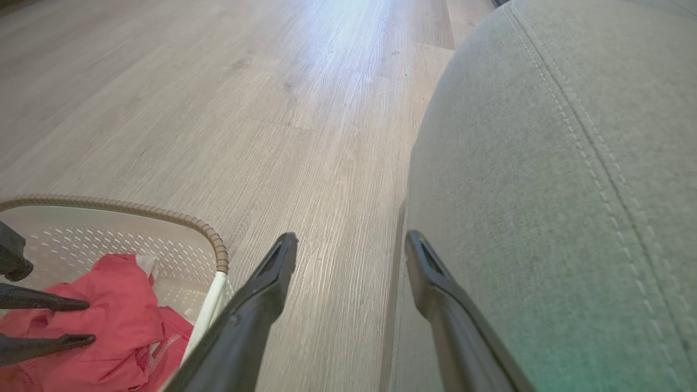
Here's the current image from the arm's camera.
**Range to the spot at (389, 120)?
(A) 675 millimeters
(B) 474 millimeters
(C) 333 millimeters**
(A)

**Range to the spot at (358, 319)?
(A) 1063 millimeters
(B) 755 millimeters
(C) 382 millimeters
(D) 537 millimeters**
(C)

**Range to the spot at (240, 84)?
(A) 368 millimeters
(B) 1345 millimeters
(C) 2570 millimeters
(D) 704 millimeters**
(D)

